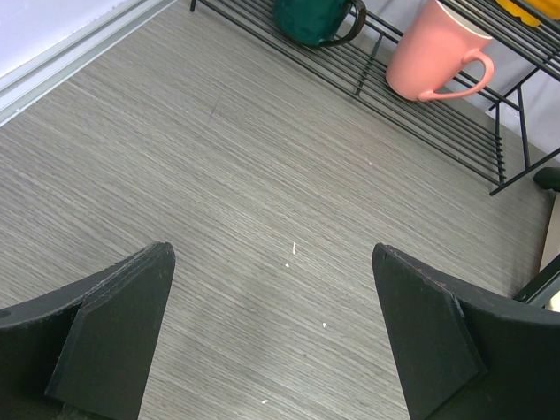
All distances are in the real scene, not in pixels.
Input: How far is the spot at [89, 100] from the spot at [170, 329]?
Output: 0.203 meters
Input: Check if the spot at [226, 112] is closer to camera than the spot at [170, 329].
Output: No
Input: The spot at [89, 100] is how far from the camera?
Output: 0.292 meters
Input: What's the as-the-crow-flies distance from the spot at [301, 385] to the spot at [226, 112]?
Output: 0.247 meters
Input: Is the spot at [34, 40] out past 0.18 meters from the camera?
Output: Yes
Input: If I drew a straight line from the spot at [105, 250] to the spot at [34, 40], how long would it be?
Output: 0.200 meters
